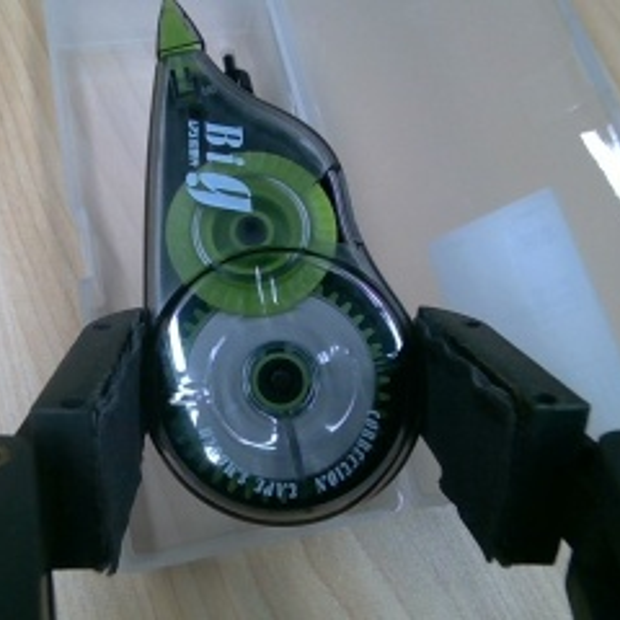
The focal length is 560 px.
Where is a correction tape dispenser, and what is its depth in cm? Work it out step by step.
Position in the image: (267, 321)
Edges: (145, 263), (373, 263)
Span in the image = 373 - 145 = 228 px
Actual span ≈ 3.8 cm
Distance from the camera = focal length × actual span / span in the image = 560 × 3.8 / 228 = 9.3 cm
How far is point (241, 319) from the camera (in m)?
0.09
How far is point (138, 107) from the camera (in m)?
0.19
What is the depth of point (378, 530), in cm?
15.6
